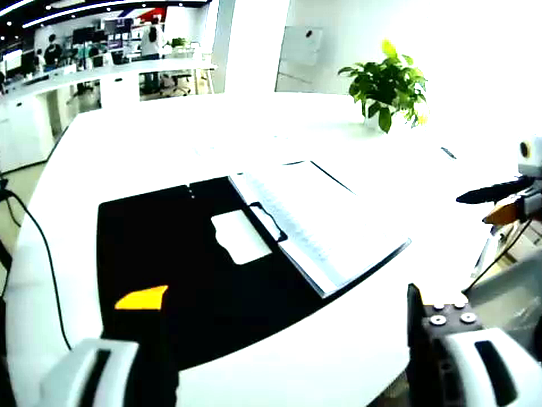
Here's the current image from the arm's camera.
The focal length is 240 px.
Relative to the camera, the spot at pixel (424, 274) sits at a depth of 32cm.
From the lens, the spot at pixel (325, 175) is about 53cm away.
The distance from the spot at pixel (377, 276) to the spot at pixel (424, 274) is 9cm.
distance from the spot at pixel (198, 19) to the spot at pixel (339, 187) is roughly 754cm
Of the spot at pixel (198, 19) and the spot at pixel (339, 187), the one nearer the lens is the spot at pixel (339, 187).
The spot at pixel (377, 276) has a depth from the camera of 32cm.
